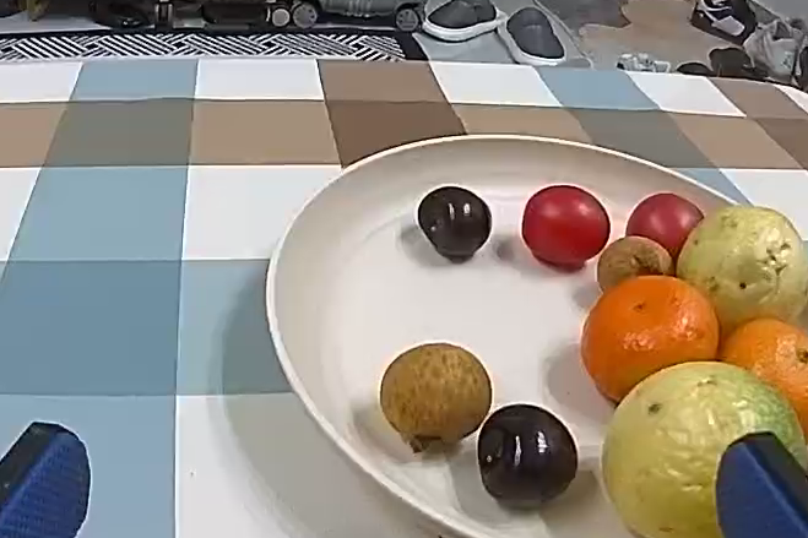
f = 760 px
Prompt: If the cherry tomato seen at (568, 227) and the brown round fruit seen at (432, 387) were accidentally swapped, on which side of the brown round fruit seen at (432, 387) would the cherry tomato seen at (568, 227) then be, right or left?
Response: Left.

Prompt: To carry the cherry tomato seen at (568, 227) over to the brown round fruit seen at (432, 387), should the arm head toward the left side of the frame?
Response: Yes.

